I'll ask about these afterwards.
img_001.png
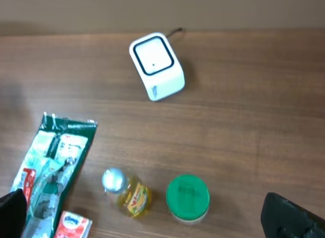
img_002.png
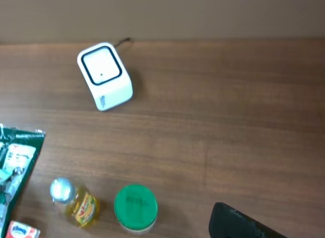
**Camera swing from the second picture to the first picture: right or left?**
Left.

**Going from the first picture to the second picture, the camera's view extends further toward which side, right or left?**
Right.

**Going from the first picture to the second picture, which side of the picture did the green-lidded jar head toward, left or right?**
Left.

